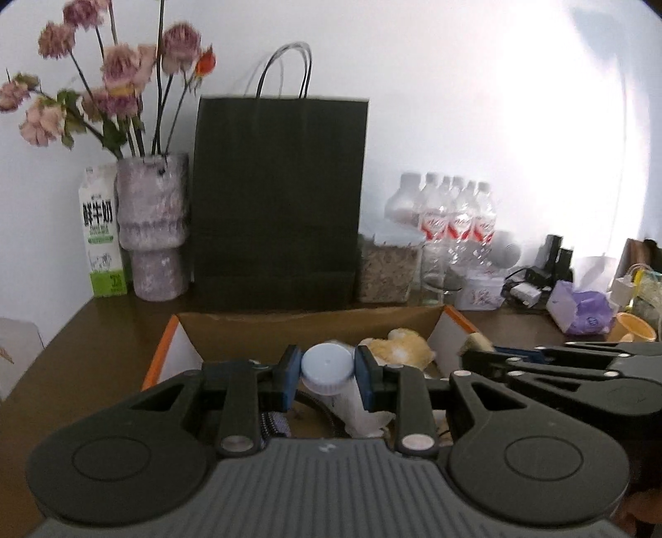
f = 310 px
1. Please determine how far apart pixel (393, 134) and pixel (231, 383) are. In cm, please.
55.0
2. I want to know how far pixel (410, 18) is from the camera. In cm, please.
42.6
3. Tell me whether pixel (504, 83) is closer to the camera than pixel (231, 383). Reply YES or NO.
NO
4. Which lies at a shorter distance from the camera: pixel (380, 419) or pixel (393, 134)?
pixel (380, 419)
5. the depth at pixel (421, 53)? In cm, please.
46.0
6. what depth is pixel (91, 388) at
In cm, please.
26.5
